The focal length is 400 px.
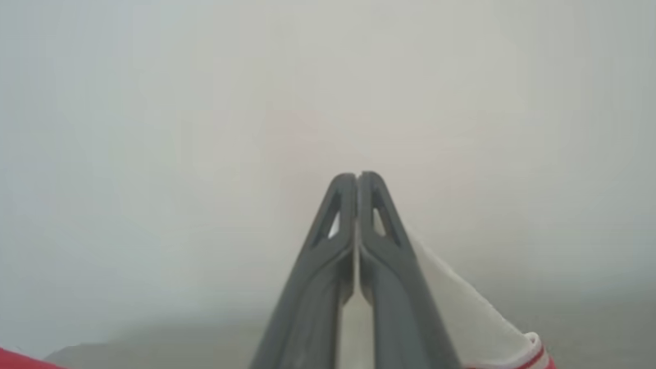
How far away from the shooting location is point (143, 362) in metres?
0.585

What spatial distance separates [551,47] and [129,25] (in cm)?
49.9

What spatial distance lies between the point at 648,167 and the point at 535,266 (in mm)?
181

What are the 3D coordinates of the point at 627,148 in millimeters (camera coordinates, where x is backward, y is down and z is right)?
(-409, -40, 333)

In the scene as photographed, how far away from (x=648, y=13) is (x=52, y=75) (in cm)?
73.7

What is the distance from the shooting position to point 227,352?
1.756 feet

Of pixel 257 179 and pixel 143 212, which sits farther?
pixel 143 212

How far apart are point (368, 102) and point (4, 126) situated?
23.10 inches

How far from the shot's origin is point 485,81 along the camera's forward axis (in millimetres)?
423

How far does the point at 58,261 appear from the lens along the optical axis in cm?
79.2

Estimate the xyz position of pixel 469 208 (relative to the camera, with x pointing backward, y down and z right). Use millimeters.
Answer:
(-499, 31, 182)

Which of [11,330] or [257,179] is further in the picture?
[11,330]

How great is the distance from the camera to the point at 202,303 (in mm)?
733

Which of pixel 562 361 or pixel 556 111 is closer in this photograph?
pixel 562 361

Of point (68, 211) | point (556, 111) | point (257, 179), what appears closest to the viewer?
point (556, 111)

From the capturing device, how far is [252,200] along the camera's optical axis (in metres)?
0.593

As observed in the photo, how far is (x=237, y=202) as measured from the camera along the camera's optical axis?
0.603 m

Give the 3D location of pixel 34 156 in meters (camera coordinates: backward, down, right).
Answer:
(-0.678, -0.046, -0.464)

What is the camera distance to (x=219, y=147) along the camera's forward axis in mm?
566

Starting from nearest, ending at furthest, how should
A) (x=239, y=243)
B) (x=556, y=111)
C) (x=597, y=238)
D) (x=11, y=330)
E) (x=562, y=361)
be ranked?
(x=562, y=361) → (x=556, y=111) → (x=597, y=238) → (x=239, y=243) → (x=11, y=330)

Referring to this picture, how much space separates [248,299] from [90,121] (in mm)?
362

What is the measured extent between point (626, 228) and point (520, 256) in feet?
0.426

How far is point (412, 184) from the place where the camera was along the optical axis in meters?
0.508
